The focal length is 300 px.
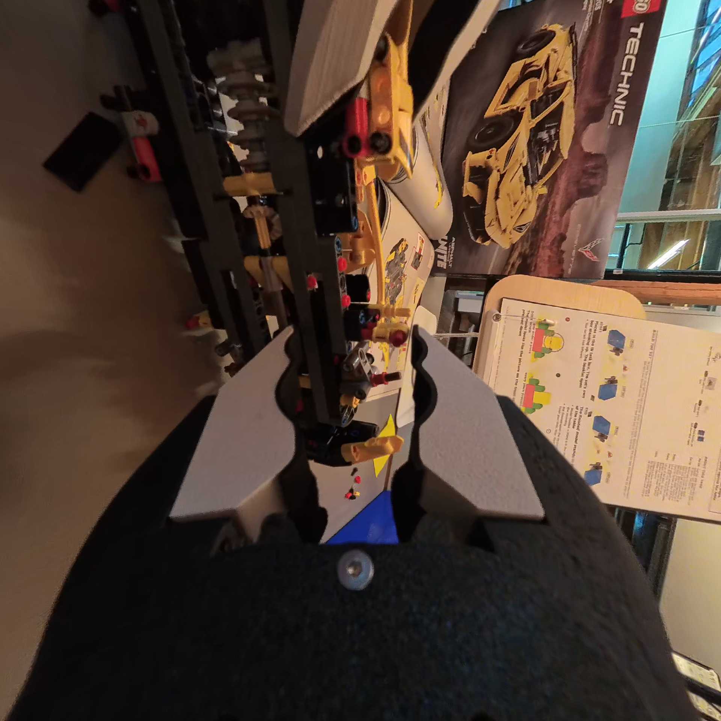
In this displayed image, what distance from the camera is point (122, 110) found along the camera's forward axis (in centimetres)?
12.2

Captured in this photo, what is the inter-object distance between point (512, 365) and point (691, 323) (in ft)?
12.779

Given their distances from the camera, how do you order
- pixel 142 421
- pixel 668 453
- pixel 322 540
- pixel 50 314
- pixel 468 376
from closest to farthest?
pixel 468 376, pixel 50 314, pixel 142 421, pixel 322 540, pixel 668 453

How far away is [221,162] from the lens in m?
0.124

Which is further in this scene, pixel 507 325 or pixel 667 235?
pixel 667 235

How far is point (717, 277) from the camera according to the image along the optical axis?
1.158 meters

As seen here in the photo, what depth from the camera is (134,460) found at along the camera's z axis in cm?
16.3

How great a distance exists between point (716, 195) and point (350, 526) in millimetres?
4959

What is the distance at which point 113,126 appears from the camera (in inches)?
5.13

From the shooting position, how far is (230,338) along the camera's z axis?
162mm

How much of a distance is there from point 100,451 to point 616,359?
60.3 centimetres

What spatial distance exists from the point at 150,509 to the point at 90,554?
0.034 ft

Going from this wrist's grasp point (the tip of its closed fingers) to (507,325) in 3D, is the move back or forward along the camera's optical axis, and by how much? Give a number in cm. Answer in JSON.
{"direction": "forward", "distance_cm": 31.3}

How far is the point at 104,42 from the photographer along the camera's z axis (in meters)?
0.126

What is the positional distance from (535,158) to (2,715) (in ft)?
2.317

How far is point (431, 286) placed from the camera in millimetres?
595

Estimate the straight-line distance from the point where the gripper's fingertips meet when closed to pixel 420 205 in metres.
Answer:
0.312

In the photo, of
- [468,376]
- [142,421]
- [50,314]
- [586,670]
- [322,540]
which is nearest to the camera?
[586,670]

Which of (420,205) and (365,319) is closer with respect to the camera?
(365,319)

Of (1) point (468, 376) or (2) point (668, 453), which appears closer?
(1) point (468, 376)

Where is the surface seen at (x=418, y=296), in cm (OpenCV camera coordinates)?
(9.8, -10.8, 50.8)

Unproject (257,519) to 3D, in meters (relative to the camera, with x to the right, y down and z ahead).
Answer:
(-0.022, 0.034, 0.065)

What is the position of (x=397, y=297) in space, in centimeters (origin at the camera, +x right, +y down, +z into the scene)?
(5.4, -9.2, 44.0)

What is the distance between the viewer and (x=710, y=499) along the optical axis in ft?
1.513

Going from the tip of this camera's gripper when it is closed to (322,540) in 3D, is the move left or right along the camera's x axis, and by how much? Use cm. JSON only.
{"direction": "left", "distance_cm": 4.6}

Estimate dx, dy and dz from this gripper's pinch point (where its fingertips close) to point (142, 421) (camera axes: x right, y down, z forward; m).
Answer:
(-0.117, 0.048, 0.011)

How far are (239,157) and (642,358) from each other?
581 mm
